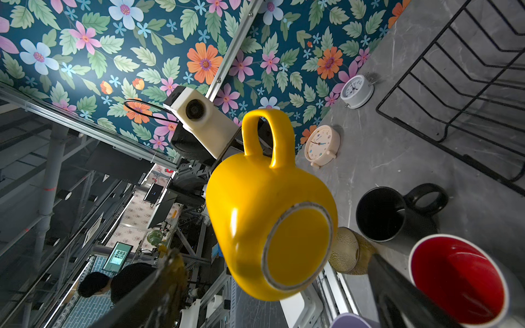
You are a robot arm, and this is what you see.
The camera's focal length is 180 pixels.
* **grip width for the cream clock seen at (321,146):** 120 mm
* **closest to lens, the dish rack seen at (460,93) or the cream clock seen at (321,146):** the dish rack
* **the yellow mug seen at (272,210) z distance from camera:** 98 mm
